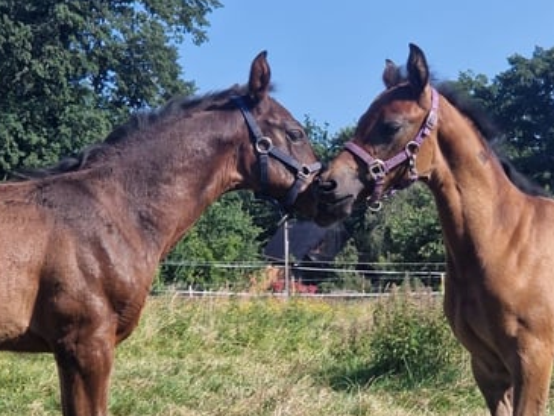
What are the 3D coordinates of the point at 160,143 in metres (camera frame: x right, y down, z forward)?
(-0.57, -0.31, 3.68)

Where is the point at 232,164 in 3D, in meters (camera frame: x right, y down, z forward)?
(-0.22, -0.21, 3.78)

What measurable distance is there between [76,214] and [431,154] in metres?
1.80

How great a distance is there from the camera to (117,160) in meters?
3.65

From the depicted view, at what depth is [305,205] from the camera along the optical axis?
386 centimetres

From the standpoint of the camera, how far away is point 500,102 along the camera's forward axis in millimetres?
31717

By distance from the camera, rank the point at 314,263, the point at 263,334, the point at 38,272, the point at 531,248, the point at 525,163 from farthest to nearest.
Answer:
the point at 525,163 > the point at 314,263 > the point at 263,334 > the point at 531,248 > the point at 38,272

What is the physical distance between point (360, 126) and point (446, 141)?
47cm

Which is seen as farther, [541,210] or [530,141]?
[530,141]

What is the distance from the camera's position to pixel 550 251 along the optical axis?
151 inches

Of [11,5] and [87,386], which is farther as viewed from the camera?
[11,5]

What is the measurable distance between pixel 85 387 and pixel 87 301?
39 cm

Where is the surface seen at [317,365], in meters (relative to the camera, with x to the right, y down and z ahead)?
(0.51, 1.94, 8.84)

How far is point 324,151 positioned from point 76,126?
12.8 m

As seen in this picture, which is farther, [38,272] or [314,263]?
[314,263]

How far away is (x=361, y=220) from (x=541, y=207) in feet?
76.2

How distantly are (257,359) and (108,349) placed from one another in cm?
643

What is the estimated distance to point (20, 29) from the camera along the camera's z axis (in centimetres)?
2469

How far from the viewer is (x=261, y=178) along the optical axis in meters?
3.75

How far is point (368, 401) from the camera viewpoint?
22.9 feet

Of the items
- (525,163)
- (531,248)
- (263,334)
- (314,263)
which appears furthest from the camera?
(525,163)

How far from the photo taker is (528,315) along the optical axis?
11.8ft

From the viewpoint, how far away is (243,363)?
9.12m
